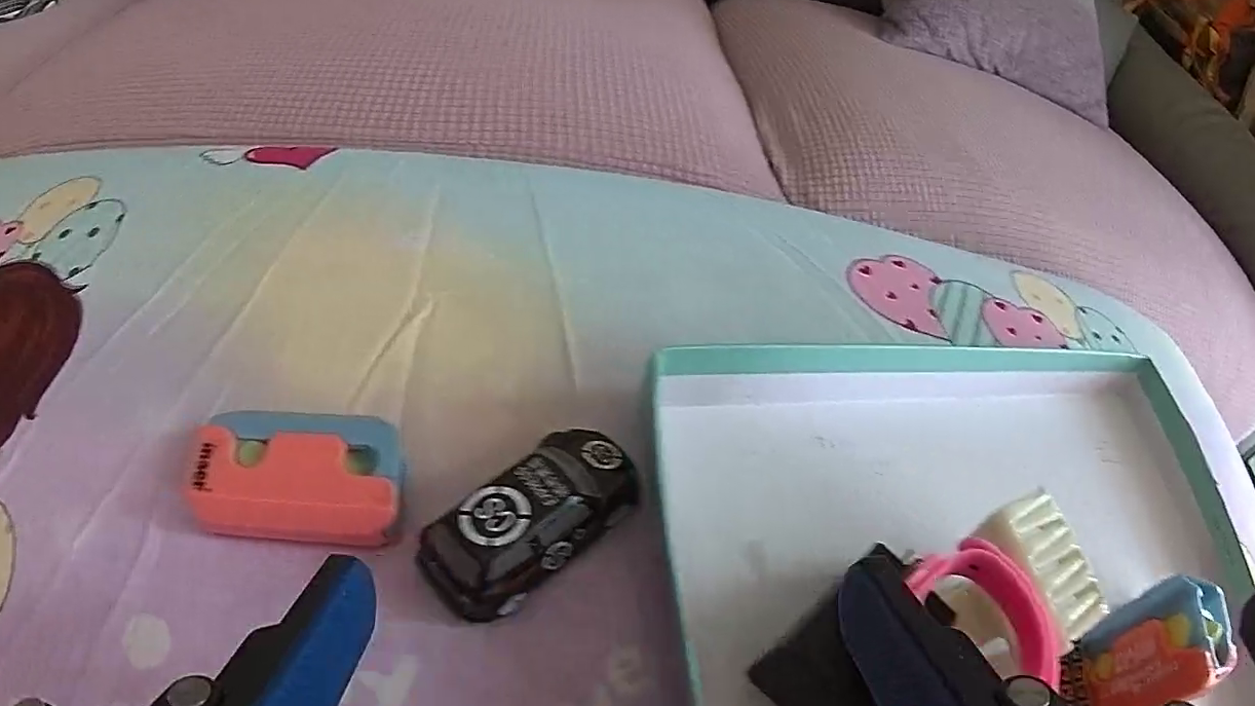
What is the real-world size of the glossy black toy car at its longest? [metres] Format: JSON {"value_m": 0.07}
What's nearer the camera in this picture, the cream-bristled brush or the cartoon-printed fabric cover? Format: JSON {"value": "cream-bristled brush"}
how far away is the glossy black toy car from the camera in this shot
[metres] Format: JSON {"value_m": 0.17}
